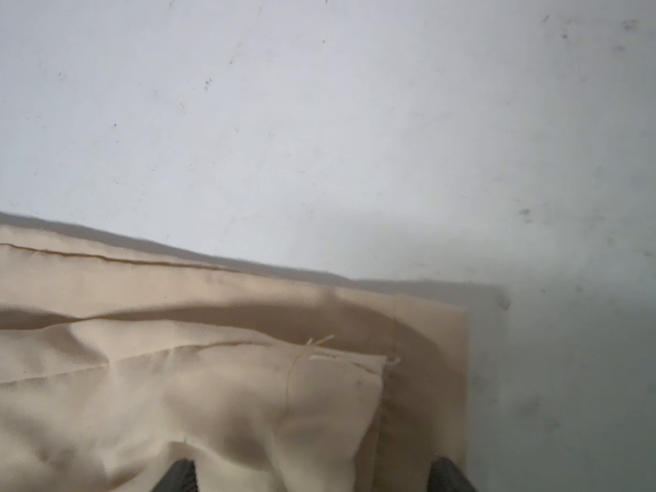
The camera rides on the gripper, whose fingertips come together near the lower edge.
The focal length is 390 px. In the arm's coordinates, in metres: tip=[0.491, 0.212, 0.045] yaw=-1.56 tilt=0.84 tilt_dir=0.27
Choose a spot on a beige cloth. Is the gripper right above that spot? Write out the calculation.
Beige cloth: at (62, 395)
Where the gripper would land: (324, 467)
Offset right in the picture ≈ -0.095 m
Offset up in the picture ≈ 0.019 m
Picture right, in the arm's axes = (cos(yaw), sin(yaw)) = (cos(-1.56), sin(-1.56)) = (0.011, -1.000)
Picture up, in the arm's axes = (-sin(yaw), cos(yaw)) = (1.000, 0.011)
Move = offset right × picture right + offset up × picture up = -0.095 × (0.011, -1.000) + 0.019 × (1.000, 0.011) = (0.018, 0.095) m
Target = tip + move = (0.491, 0.212) + (0.018, 0.095) = (0.509, 0.307) m
Length of the move = √(0.018² + 0.095²) = 0.097 m
Lined up (within 0.02 m)? 0.097 ≥ 0.02, so no
